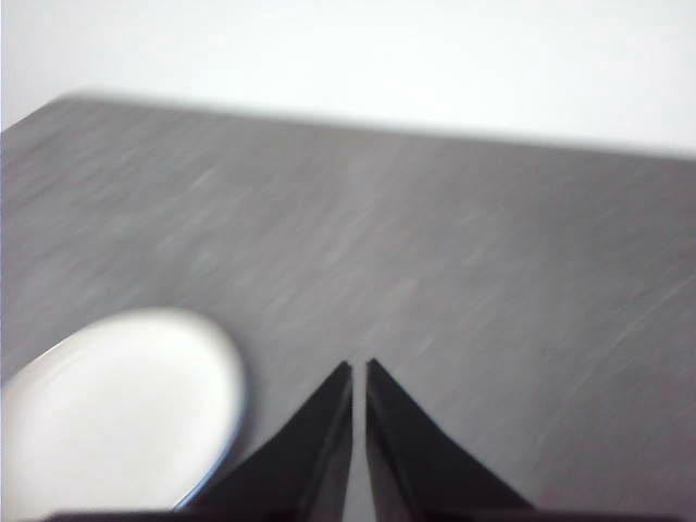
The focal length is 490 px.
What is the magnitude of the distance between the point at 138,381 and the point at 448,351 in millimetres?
294

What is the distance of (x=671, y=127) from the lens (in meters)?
0.674

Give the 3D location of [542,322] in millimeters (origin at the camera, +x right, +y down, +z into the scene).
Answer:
(190, 64, 503)

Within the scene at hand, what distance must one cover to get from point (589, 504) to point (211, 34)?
2.578ft

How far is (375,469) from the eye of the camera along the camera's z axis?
0.361 feet

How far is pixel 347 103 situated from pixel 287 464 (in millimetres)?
773

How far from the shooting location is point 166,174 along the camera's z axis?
72.7 cm

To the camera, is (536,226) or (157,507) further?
(536,226)

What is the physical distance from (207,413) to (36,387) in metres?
0.171

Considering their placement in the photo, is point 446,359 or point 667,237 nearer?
point 446,359

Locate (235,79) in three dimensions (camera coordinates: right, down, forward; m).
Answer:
(-0.203, -0.301, 0.823)

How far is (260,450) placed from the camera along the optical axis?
0.267 ft

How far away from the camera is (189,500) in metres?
0.379

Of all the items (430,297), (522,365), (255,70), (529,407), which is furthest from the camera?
(255,70)

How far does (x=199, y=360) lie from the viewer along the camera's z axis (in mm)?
469

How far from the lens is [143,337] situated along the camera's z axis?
1.600 ft

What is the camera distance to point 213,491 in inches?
2.80

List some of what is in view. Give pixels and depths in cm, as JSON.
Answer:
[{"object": "white plate", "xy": [114, 419], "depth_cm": 43.1}]
